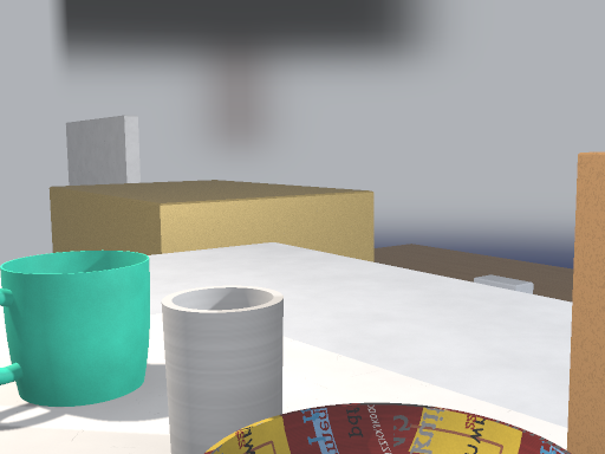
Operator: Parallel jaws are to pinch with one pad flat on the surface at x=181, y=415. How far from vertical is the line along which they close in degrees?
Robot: 88 deg
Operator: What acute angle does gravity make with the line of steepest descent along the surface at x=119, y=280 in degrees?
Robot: 0 deg
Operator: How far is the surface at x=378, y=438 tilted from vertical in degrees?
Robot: 28 deg
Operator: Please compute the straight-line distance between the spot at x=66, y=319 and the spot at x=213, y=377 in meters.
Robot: 0.133 meters
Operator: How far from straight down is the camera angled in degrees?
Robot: 83 deg
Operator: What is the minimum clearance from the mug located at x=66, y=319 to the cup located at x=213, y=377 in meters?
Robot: 0.079 meters
